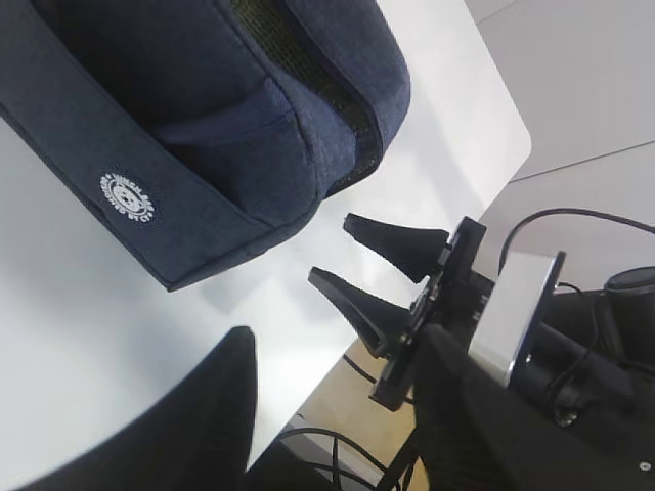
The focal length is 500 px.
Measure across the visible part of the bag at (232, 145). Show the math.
Actual span ≈ 22.6 cm
Opposite edges: (28, 145), (388, 145)
Apparent span = 388 - 28 = 360 px
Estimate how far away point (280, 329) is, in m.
0.43
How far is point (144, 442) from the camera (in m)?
0.07
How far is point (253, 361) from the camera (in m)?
0.11
